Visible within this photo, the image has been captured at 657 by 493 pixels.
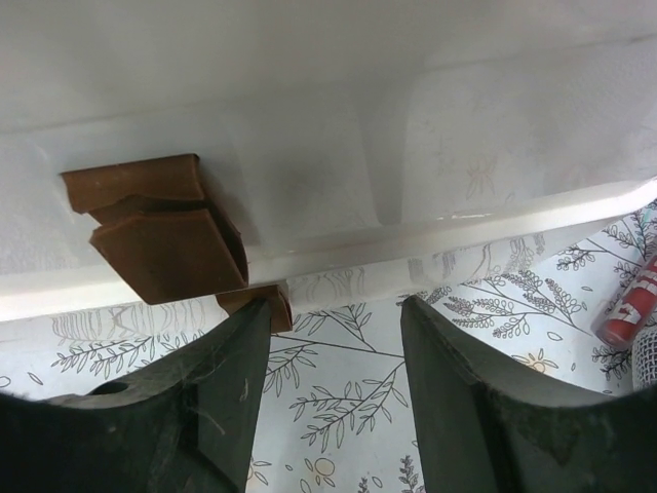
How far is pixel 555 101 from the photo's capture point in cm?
8.9

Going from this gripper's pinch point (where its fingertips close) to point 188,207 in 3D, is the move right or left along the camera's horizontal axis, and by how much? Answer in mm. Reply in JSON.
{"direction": "left", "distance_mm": 28}

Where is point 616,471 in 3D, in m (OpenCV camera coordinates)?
(0.027, 0.021, 0.040)

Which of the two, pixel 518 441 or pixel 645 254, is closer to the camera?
pixel 518 441

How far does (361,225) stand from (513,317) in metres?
0.112

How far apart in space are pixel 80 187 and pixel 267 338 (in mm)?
82

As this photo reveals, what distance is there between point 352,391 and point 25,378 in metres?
0.143

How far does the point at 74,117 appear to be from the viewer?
7.2cm

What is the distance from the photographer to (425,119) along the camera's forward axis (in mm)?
87

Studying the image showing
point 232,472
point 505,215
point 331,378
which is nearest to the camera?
point 232,472

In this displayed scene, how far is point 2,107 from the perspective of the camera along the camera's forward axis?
2.71 inches

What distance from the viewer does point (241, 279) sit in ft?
0.321

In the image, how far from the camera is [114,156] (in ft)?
0.263

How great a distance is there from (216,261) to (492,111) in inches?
2.50

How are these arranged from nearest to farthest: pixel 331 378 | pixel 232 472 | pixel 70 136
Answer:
pixel 70 136
pixel 232 472
pixel 331 378

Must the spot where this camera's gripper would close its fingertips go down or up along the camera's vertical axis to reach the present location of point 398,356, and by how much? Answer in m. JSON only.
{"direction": "down", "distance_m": 0.028}

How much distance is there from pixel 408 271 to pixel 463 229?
61 mm

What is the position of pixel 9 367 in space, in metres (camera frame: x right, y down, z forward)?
(-0.140, 0.053, 0.195)

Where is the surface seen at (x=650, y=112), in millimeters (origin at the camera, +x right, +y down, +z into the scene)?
(73, -31, 99)

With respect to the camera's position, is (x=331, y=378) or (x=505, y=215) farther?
(x=331, y=378)

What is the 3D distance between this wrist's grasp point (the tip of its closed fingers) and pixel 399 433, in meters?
0.072

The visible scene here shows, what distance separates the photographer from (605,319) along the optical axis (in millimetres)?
187

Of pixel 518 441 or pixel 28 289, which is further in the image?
pixel 28 289

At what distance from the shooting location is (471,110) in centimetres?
8.7

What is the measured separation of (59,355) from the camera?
0.196 m

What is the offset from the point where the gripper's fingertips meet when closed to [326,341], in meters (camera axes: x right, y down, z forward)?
(-0.003, 0.021, 0.045)

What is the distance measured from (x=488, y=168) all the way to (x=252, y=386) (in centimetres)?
8.3
